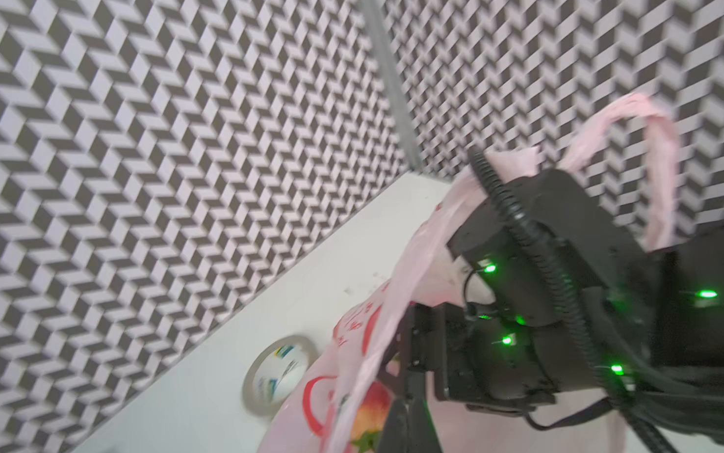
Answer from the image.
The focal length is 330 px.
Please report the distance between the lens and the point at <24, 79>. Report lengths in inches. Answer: Approximately 17.2 inches.
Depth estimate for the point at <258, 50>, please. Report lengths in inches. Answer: Approximately 22.1 inches.
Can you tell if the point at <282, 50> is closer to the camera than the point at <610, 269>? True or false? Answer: False.
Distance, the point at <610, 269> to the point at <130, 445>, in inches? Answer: Approximately 24.4 inches.
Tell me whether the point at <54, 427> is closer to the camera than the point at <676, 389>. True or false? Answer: False.
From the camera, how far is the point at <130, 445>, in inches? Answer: Approximately 19.6 inches.
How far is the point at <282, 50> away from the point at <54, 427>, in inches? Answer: Approximately 25.5 inches.
